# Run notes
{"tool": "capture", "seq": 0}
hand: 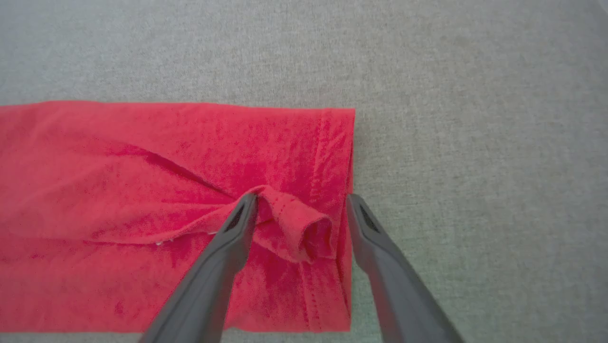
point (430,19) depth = 6.0 inches
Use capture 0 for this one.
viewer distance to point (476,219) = 4.5 inches
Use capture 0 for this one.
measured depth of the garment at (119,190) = 5.0 inches
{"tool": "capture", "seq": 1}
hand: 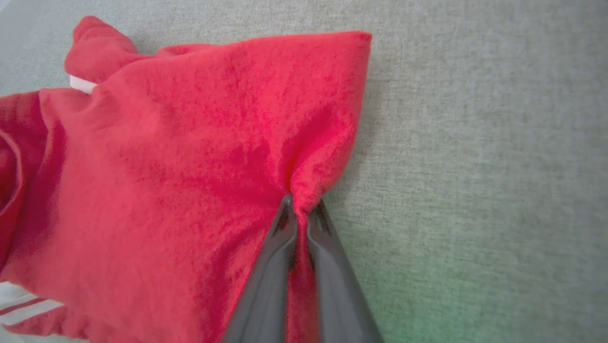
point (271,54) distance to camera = 4.0 inches
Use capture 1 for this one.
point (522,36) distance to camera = 3.7 inches
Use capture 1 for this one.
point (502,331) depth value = 3.1 inches
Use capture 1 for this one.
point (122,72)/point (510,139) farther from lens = point (122,72)
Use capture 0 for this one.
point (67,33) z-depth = 7.9 inches
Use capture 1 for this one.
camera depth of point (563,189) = 3.1 inches
